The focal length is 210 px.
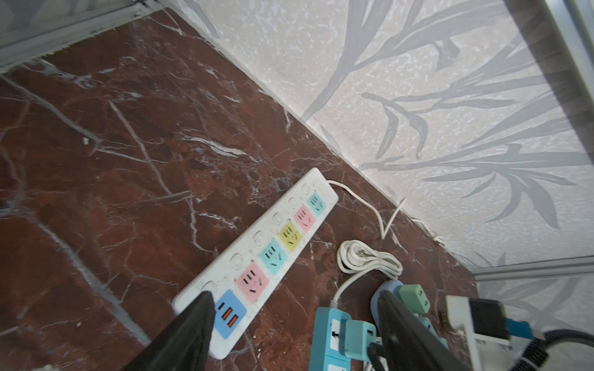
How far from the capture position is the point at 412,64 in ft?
1.27

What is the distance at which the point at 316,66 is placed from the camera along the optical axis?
0.44m

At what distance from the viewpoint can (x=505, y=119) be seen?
407 millimetres

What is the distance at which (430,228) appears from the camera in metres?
0.68

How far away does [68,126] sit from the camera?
24.1 cm

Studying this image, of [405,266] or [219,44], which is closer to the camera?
[219,44]

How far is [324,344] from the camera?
0.944 ft

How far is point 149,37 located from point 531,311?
1.14 meters

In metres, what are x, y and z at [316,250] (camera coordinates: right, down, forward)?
(0.036, 0.112, 0.376)

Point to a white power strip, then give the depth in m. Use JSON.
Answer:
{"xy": [244, 256], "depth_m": 0.268}

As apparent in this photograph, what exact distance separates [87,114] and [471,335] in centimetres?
49.2

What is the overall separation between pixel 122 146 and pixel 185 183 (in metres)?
0.09

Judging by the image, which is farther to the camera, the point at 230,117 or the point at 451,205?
the point at 451,205

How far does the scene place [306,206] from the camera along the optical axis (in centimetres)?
36.2

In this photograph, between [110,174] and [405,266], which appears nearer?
[110,174]

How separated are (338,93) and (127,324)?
1.593 ft

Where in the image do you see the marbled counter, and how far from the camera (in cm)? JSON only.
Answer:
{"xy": [128, 161], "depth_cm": 26.2}

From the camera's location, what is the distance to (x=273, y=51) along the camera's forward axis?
1.442 ft

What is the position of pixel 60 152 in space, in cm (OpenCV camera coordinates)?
(-25.9, -3.3, 22.9)
